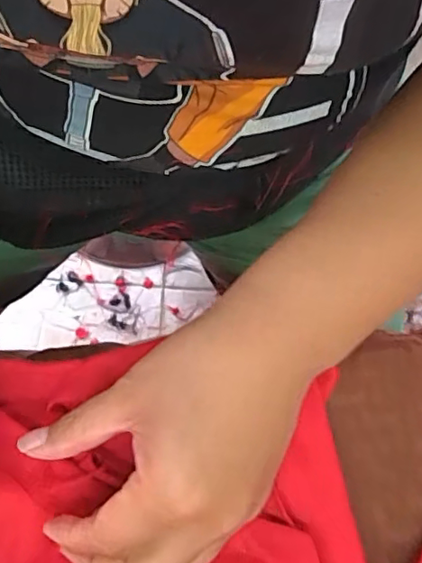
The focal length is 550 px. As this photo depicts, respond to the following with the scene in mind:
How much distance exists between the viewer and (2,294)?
507 mm

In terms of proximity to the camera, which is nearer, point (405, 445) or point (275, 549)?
point (275, 549)

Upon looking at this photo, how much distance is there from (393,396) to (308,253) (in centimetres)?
10.9

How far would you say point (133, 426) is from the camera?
0.228 metres

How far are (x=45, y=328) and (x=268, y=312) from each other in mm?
780

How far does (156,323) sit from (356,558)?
710 millimetres

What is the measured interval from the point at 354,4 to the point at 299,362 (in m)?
0.137

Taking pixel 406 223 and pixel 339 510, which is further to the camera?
pixel 339 510

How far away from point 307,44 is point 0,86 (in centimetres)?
15.4

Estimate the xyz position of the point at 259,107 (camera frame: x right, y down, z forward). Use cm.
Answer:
(2.3, -8.5, 26.4)

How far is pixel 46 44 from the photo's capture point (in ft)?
0.649

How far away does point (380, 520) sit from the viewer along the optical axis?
0.307 m

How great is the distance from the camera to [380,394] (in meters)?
0.309

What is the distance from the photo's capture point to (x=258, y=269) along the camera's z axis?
0.806 feet

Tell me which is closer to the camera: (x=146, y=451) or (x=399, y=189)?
(x=146, y=451)

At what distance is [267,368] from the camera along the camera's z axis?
0.232 m

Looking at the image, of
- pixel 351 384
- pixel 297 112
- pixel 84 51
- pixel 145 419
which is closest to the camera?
pixel 84 51

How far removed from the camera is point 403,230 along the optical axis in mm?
246

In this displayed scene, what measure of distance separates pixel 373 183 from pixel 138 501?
165 millimetres

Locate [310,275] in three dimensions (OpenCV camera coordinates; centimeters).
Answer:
(3.9, -0.4, 23.9)

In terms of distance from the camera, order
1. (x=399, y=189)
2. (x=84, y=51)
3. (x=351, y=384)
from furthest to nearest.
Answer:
(x=351, y=384)
(x=399, y=189)
(x=84, y=51)

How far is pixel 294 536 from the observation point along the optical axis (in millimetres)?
275

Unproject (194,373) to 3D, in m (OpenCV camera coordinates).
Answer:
(-0.008, 0.035, 0.223)
